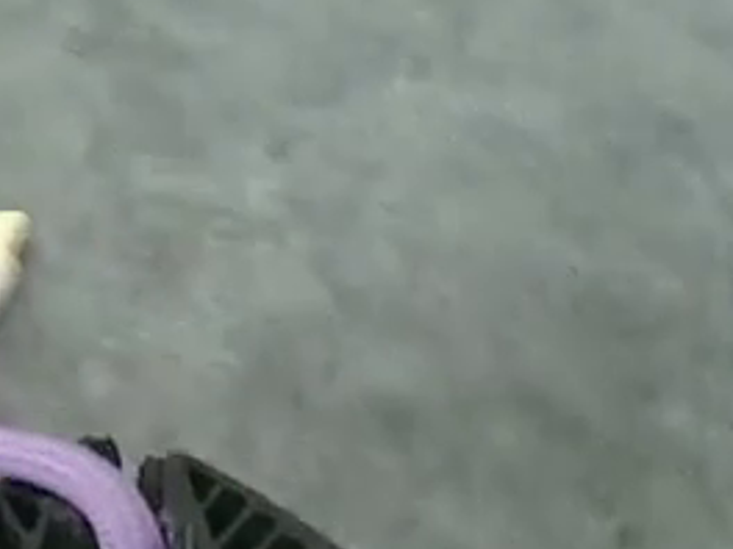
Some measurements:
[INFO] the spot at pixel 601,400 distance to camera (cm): 25
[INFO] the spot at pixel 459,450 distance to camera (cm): 24
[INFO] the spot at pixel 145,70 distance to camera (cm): 25
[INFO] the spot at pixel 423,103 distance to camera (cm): 26
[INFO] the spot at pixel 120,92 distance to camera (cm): 25
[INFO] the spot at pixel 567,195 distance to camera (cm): 26
